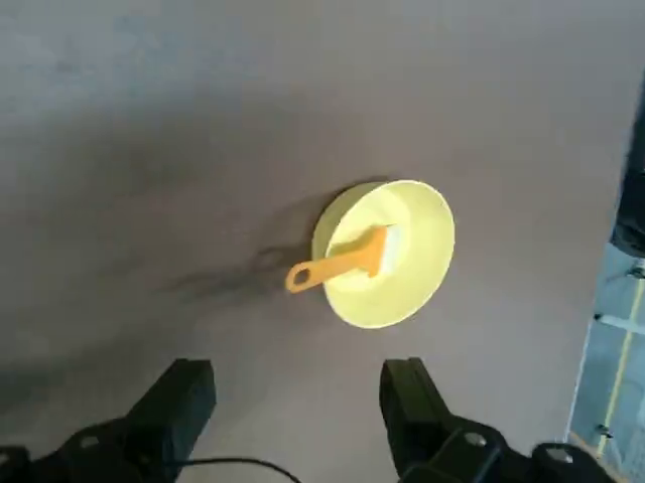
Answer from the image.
**Question:** Would you say pixel (x=383, y=150) or pixel (x=586, y=359) is farther from the camera?
**Answer:** Of pixel (x=383, y=150) and pixel (x=586, y=359), the more distant from the viewpoint is pixel (x=586, y=359).

**Question:** How far off is the gray cup brush @ (x=341, y=266) from whoever took this picture?
**Answer:** From the lens, the gray cup brush @ (x=341, y=266) is about 27.3 centimeters away.

**Question:** How far is the yellow bowl @ (x=429, y=235) from where the picture was taken?
**Answer:** The distance between the lens and the yellow bowl @ (x=429, y=235) is 32.7 centimeters.

**Question:** Quick one: depth of pixel (x=164, y=149)?
**Answer:** Relative to the camera, pixel (x=164, y=149) sits at a depth of 23.6 centimeters.

